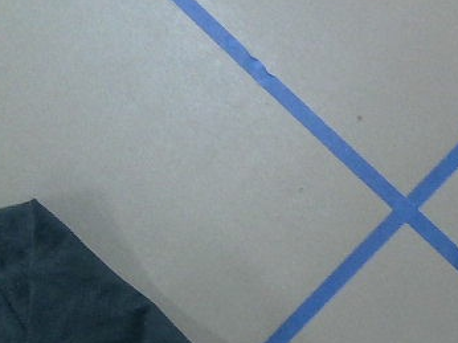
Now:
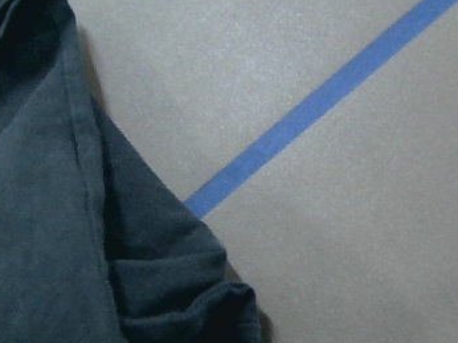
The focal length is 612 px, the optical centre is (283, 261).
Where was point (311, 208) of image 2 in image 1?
out of view
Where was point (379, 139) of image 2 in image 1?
[351, 332]
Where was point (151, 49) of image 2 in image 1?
[187, 265]
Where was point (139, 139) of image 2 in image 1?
[189, 333]
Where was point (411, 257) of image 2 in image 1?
out of view
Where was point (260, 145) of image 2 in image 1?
[274, 337]
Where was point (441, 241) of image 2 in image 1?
out of view
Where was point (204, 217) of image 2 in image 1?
out of view
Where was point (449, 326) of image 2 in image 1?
out of view
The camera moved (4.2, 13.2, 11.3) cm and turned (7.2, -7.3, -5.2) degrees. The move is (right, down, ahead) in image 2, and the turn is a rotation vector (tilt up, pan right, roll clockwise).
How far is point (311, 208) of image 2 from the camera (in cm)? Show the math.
Same point in image 1: out of view, so can't triangulate
Depth ≈ 21.9 cm
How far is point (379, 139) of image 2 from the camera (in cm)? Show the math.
Same point in image 1: (351, 332)
Lens distortion: small
Corrected for the turn = (351, 332) rotated by (-7.2, 7.3, 5.2) degrees = (423, 424)
Disparity in y = 424 − 139 = 285 px
Pixels from centre = 424 − 261 = 163 px
Depth = (focal length × move down − pixels from centre × move ahead) ÷ disparity = (612 × 13.2 − 163 × 11.3) ÷ 285 = (8078.4 − 1841.9) ÷ 285 = 6236.5 ÷ 285 = 21.9 cm
